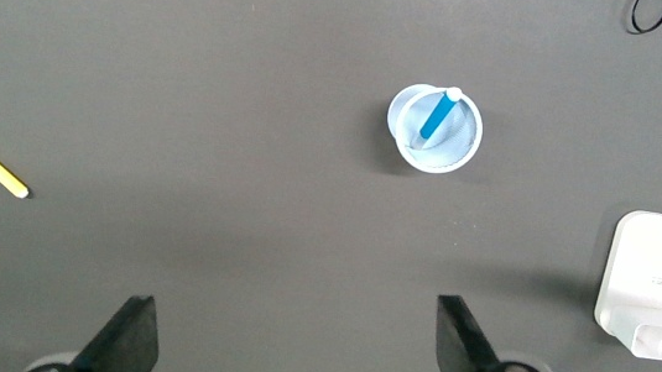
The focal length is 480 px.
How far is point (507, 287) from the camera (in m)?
0.619
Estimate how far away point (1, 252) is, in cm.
64.0
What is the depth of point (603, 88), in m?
0.572
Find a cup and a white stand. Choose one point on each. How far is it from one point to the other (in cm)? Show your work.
Cup: at (448, 148), depth ≈ 54.1 cm
White stand: at (660, 253), depth ≈ 59.3 cm
Offset across the image ≈ 31.0 cm
Depth offset = 59.3 − 54.1 = 5.2 cm
Distance = √(offset across the image² + depth offset²) = √(31.0² + 5.2²) = 31.4 cm
